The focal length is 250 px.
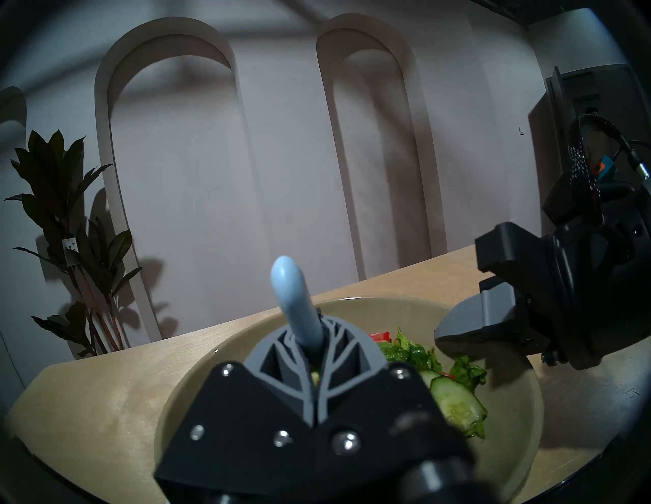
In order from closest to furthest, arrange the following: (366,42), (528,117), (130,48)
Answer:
(130,48) → (366,42) → (528,117)

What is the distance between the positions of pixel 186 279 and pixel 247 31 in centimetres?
150.8

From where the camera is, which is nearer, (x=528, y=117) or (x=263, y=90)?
(x=263, y=90)

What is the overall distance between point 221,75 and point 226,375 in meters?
1.815

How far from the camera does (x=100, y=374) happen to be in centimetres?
33.4

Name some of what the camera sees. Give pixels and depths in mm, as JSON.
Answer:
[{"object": "pale blue utensil", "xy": [294, 307], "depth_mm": 86}]

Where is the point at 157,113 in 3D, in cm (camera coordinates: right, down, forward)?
(-94.9, -79.9, 129.1)

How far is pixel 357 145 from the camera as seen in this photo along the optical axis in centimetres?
174.4

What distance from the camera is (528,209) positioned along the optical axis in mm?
2585

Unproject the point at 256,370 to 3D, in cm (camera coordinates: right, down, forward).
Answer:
(-2.1, 4.1, 8.1)

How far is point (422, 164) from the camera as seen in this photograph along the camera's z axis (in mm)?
1888

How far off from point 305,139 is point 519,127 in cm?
270.1

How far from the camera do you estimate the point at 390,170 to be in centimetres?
185.0

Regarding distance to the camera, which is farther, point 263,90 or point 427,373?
point 263,90

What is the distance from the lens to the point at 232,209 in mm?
1483

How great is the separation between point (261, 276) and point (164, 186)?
785 mm

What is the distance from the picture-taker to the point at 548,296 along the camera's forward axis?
97 millimetres

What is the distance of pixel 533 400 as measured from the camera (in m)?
0.094
